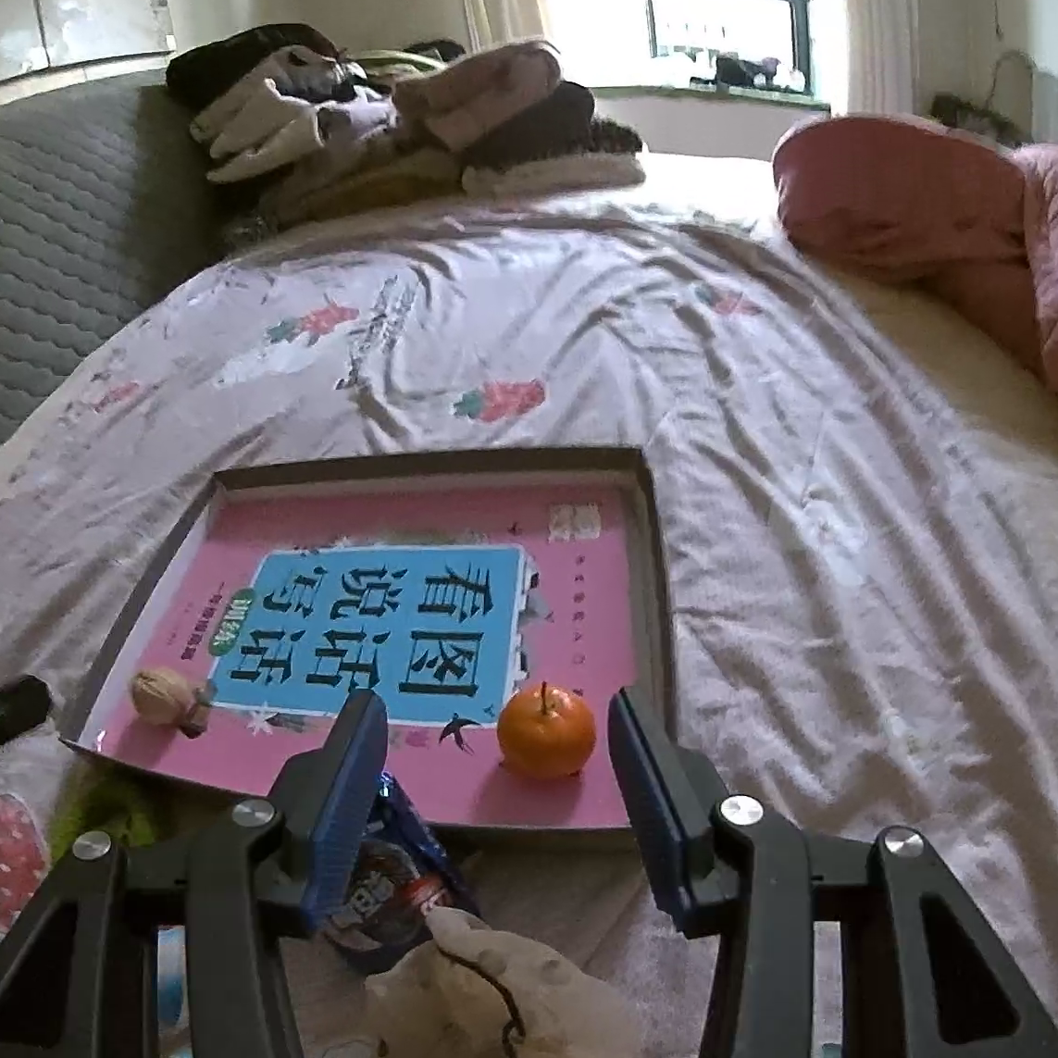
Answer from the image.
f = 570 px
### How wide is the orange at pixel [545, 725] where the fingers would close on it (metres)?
0.038

